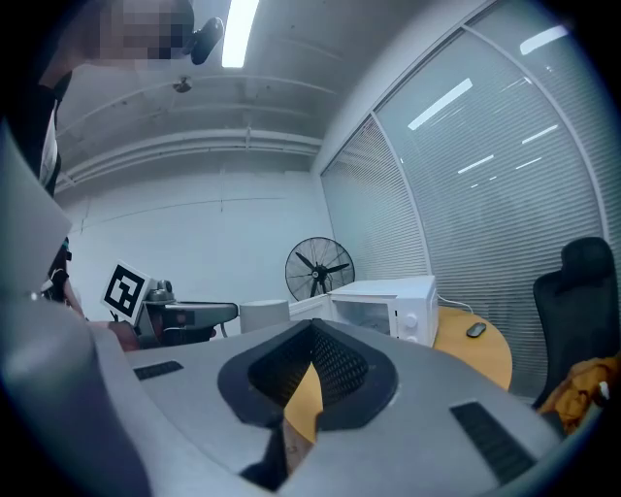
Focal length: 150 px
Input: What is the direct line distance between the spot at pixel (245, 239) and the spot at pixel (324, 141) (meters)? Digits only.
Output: 1.673
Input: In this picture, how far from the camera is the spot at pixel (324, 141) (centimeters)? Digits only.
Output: 173.3
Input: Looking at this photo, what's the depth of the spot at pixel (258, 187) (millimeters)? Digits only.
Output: 1889
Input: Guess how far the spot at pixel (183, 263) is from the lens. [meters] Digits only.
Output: 1.413
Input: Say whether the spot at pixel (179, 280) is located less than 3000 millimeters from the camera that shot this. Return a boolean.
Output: true
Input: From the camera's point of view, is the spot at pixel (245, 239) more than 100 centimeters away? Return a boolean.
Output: true
